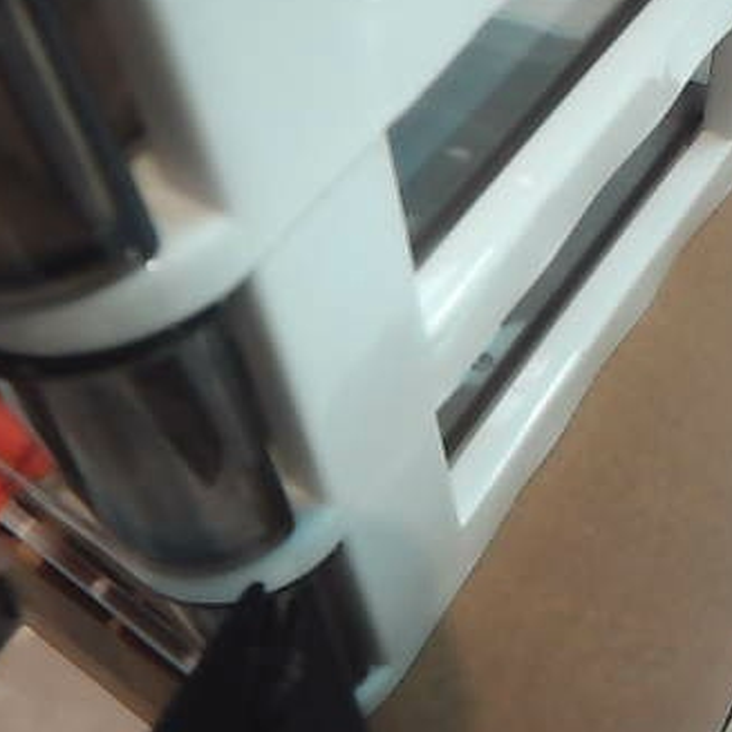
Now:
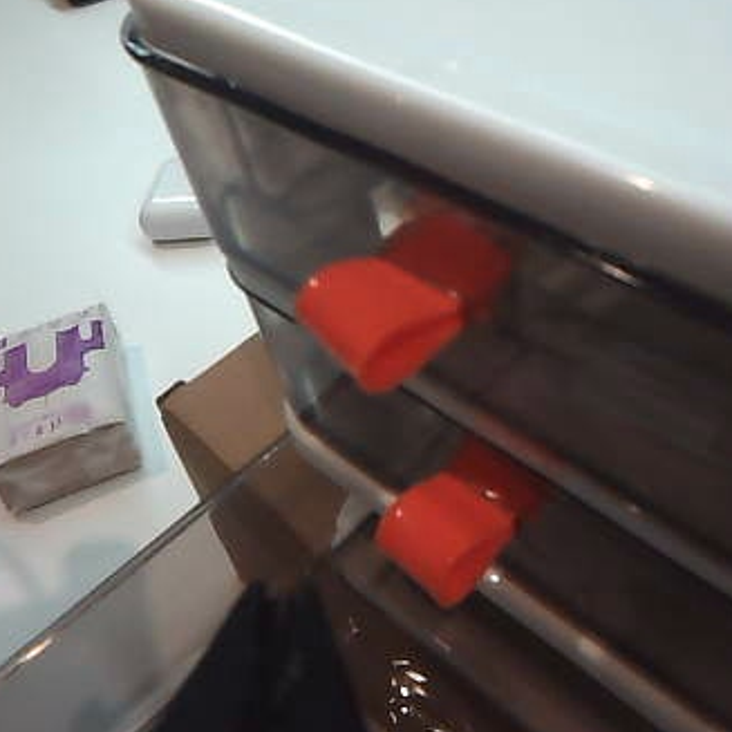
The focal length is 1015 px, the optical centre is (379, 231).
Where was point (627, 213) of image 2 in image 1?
out of view
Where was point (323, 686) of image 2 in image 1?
on the gripper
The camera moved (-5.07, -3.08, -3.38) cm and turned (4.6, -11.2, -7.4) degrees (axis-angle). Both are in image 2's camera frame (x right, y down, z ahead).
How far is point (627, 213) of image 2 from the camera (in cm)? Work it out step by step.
In image 1: out of view, so can't triangulate
Estimated depth ≈ 9.7 cm
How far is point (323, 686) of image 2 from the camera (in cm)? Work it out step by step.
In image 1: it moves with the camera, so can't triangulate
Estimated depth ≈ 8.2 cm
